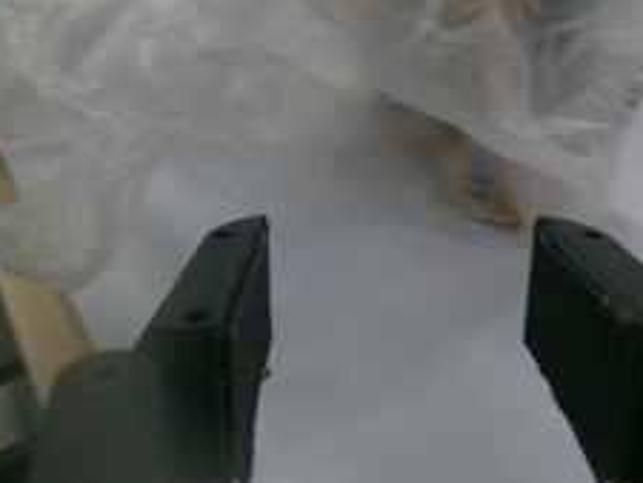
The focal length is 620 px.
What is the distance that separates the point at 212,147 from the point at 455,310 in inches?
7.04

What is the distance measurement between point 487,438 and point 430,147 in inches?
6.29

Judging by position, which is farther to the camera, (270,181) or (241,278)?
(270,181)

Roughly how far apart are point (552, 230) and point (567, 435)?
0.133 m

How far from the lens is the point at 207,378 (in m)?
0.075

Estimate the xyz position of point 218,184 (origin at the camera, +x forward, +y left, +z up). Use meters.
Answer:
(0.328, 0.054, 0.030)

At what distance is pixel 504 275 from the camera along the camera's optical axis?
25.6 cm

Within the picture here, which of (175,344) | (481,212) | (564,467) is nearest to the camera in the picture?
(175,344)

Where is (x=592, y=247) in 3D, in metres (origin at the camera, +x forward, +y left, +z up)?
(0.090, -0.040, -0.001)

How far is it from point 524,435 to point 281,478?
8.1cm

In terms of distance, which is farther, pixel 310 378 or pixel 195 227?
pixel 195 227

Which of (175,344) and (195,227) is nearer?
(175,344)

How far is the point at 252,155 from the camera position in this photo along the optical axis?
1.129 ft

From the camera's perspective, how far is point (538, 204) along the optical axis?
0.253 meters

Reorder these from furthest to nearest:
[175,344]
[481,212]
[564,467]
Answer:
[481,212]
[564,467]
[175,344]

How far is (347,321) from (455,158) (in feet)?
0.287

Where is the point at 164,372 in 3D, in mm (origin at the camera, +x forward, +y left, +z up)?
(75, 19, -16)

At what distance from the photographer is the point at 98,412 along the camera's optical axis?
6.5 cm

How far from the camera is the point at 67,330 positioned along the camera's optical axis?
0.905 feet

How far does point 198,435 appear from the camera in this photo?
76mm

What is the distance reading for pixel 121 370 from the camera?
7.1 centimetres

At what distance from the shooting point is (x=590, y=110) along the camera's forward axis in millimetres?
213

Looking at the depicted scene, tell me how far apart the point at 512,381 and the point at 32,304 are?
0.706 ft
